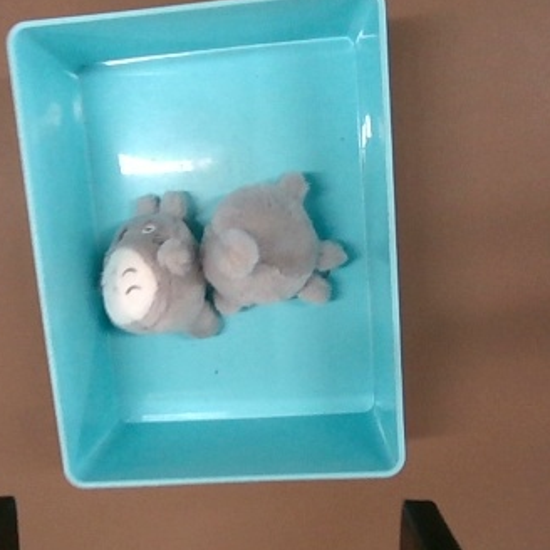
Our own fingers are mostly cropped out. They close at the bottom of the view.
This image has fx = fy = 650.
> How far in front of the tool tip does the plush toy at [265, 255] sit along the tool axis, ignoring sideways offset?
28.7 centimeters
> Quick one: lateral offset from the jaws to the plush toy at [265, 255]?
2.0 centimeters to the right
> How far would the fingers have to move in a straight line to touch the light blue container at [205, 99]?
40.8 centimeters
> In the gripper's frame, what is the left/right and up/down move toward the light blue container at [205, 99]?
2.5 centimeters to the left, then 18.2 centimeters up
